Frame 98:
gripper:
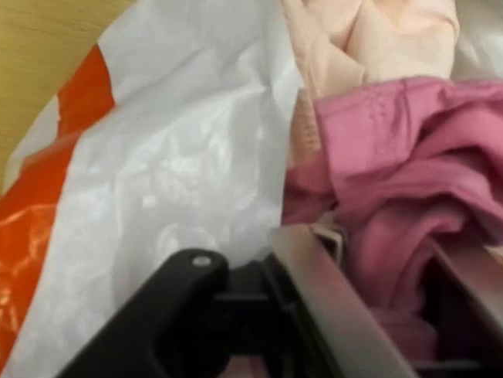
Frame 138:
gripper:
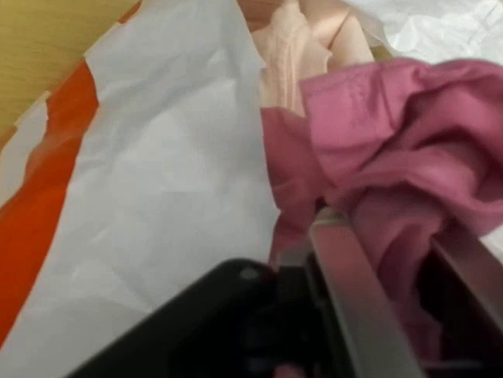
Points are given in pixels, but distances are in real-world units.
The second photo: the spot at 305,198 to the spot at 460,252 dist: 5.4 centimeters
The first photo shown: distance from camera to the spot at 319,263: 11.3 centimeters
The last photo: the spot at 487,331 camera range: 10.3 centimeters
